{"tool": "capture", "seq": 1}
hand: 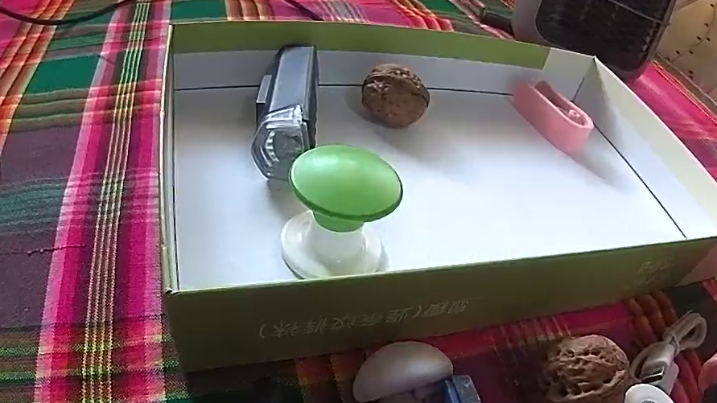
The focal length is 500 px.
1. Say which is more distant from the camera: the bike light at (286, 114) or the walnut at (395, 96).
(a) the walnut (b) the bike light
(a) the walnut
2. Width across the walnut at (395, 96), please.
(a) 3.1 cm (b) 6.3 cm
(a) 3.1 cm
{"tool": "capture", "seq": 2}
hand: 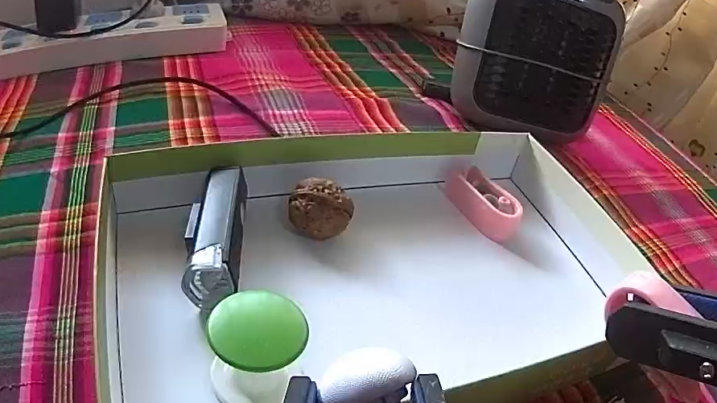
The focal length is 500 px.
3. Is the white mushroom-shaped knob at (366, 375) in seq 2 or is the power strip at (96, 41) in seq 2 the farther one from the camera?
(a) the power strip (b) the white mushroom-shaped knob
(a) the power strip
